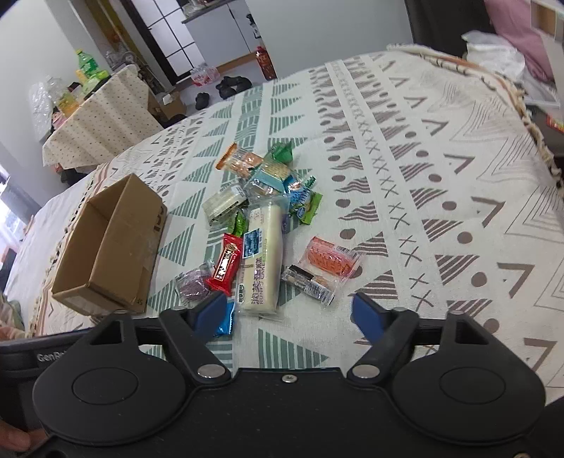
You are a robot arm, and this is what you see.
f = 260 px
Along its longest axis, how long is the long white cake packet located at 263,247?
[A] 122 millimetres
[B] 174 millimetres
A
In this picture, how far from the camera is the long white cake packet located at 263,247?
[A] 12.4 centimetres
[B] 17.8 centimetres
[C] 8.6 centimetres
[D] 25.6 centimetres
D
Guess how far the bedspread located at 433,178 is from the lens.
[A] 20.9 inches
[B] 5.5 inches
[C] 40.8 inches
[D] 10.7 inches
D
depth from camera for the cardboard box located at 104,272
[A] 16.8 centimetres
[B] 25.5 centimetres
B
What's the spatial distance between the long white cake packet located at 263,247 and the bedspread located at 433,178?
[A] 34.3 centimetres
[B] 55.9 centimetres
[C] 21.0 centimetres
C
